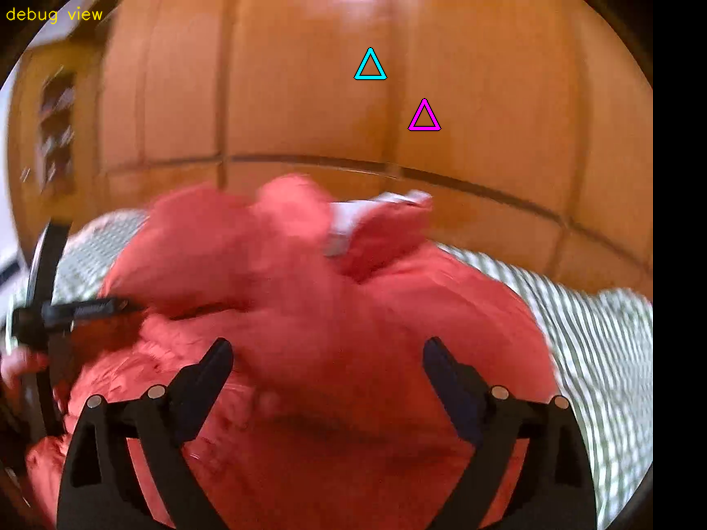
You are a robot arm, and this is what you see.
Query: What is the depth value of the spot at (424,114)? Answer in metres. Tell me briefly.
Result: Close to 0.317 metres.
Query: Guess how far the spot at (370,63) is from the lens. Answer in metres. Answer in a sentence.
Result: It's 0.293 metres away.
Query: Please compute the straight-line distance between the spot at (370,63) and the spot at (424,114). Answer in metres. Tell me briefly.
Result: Roughly 0.121 metres in a straight line.
